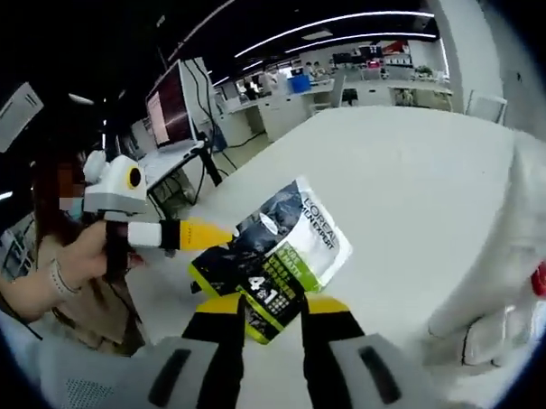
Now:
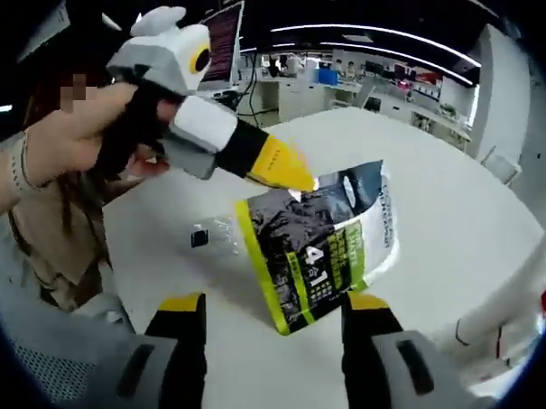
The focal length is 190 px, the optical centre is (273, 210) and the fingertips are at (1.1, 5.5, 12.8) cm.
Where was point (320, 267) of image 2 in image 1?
[267, 288]
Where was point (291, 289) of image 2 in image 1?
[250, 310]
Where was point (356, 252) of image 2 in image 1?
[295, 266]
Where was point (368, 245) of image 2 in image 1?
[307, 255]
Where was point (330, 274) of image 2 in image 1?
[280, 290]
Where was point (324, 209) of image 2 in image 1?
[249, 247]
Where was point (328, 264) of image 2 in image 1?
[274, 284]
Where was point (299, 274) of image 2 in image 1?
[251, 298]
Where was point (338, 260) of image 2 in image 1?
[281, 278]
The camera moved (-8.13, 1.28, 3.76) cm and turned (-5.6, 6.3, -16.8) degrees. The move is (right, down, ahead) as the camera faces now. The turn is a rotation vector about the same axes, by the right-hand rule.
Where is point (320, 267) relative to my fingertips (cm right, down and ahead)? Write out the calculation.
In image 1: (267, 288)
Lens distortion: small
Corrected for the turn = (267, 288) rotated by (5.6, -6.3, 16.8) degrees = (227, 260)
Disparity in x = 227 − 320 = -93 px
Pixels from centre = 227 − 273 = -46 px
Depth = (focal length × move right − pixels from centre × move ahead) / disparity = (190 × (-8.13) − (-46) × 3.76) / (-93) = (-1544.7 − (-172.96)) / (-93) = -1371.74 / (-93) = 14.7 cm
Right of the camera ≈ 3.8 cm
Down from the camera ≈ 4.7 cm
From the fingertips = (right, down, depth) − fingertips = (3.8, 4.7, 14.7) − (1.1, 5.5, 12.8) = (2.7, -0.8, 1.9) cm
Would closing now pinch that exact spot? no
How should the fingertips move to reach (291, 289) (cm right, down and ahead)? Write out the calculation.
In image 1: (250, 310)
Lens distortion: too large to triangulate
Depth by eye ≈ 13.3 cm
Right of the camera ≈ 1.3 cm
Down from the camera ≈ 5.9 cm
From the fingertips = (right, down, depth) − fingertips = (1.3, 5.9, 13.3) − (1.1, 5.5, 12.8) = (0.2, 0.4, 0.5) cm
Would closing now pinch that exact spot? maybe
